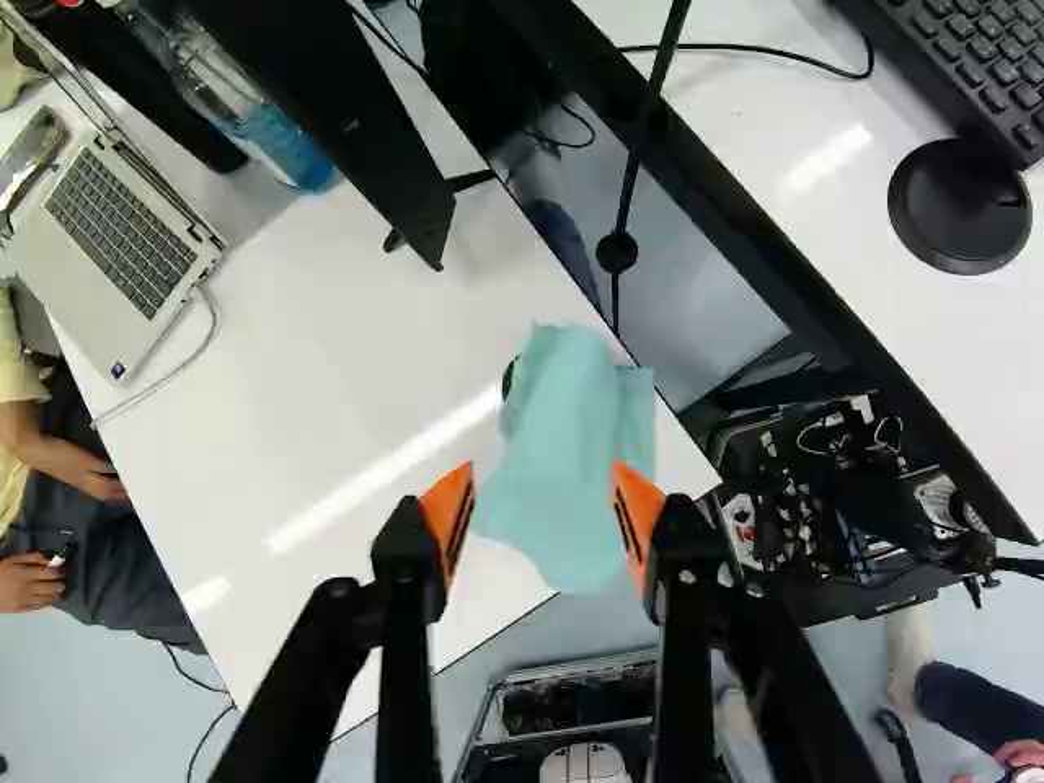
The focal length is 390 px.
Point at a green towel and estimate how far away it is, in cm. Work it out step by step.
Position in the image: (578, 415)
Edges: (540, 571), (606, 345)
Apparent size = √((606 - 540)² + (571 - 345)²) = 235 px
Physical size ≈ 23.8 cm
Distance from the camera = focal length × physical size / apparent size = 390 × 23.8 / 235 = 39.5 cm
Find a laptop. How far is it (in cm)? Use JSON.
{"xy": [110, 248], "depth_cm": 48.7}
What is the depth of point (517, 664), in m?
1.194
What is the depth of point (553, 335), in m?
0.384
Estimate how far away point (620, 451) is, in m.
0.393
